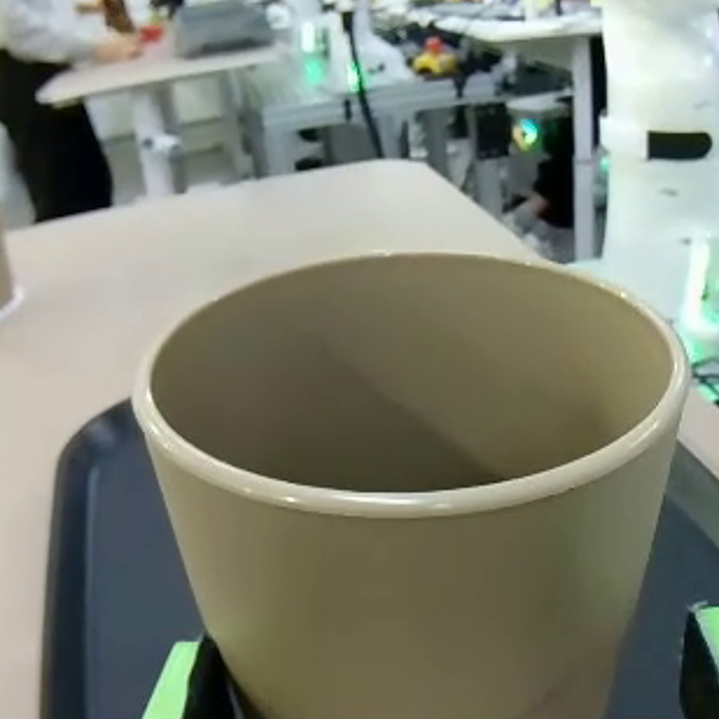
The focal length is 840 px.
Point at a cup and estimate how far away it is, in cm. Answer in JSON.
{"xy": [412, 449], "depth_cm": 16.1}
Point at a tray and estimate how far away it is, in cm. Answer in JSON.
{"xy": [120, 601], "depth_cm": 30.6}
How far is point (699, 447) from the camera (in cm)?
37.6
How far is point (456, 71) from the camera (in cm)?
214.0
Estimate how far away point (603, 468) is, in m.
0.090
